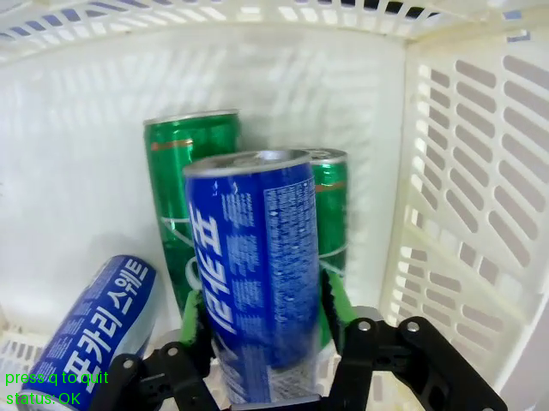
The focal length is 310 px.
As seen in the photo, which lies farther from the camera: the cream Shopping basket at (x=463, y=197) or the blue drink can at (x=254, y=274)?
the cream Shopping basket
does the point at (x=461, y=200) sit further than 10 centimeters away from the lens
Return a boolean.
true
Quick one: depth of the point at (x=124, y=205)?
18.8 centimeters
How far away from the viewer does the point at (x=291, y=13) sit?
13.5 centimeters
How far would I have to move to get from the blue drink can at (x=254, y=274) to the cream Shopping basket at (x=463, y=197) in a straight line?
11.2 centimeters
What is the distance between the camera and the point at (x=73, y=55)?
14.8 centimeters
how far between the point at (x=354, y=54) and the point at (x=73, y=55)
18.2 centimeters
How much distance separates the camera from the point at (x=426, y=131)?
17.0 centimeters
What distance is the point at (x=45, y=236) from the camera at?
18.8 centimeters
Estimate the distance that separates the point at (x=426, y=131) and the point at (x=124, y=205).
19.9 centimeters
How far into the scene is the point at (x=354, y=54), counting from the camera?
16.9 centimeters
